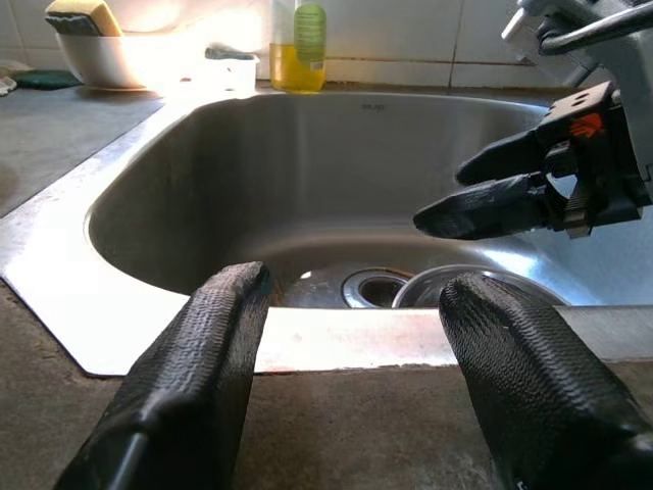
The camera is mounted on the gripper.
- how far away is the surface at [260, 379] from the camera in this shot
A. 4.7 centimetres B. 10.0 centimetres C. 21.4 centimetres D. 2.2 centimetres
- B
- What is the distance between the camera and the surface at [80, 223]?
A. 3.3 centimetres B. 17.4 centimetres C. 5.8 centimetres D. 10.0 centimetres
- B
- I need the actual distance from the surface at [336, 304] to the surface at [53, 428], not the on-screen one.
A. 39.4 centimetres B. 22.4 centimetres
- A
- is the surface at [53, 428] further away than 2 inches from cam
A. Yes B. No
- A
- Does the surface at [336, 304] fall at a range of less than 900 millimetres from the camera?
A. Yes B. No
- A
